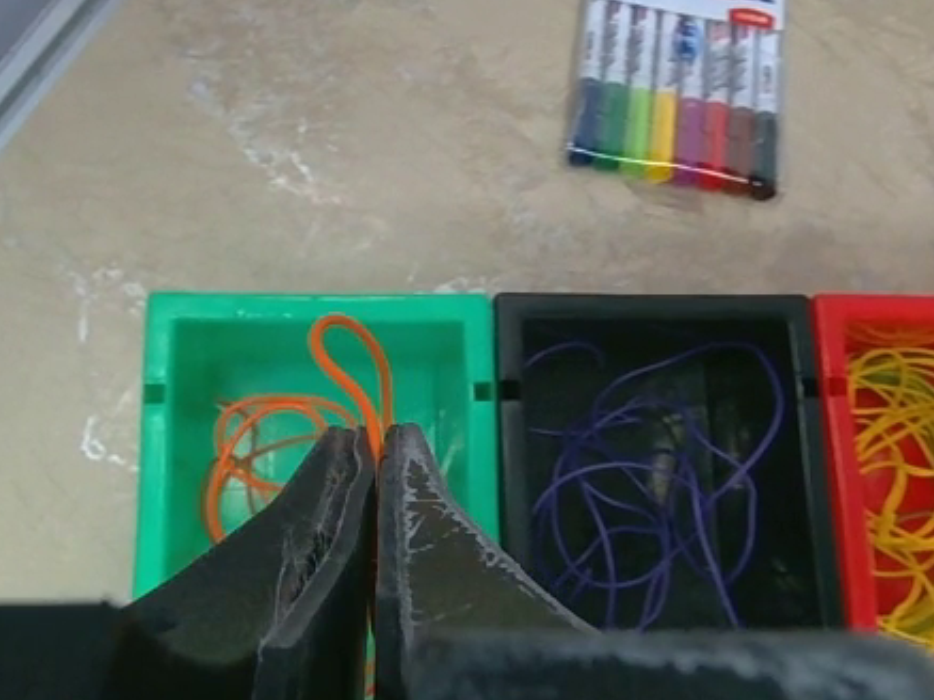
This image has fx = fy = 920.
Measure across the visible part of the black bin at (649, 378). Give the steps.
Physical span ≈ 11.8 cm
Edges: (502, 466), (826, 456)
Apparent span = √((826 − 502)² + (466 − 456)²) = 324 px
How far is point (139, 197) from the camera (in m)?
0.404
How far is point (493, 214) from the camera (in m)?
0.419
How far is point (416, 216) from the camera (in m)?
0.415
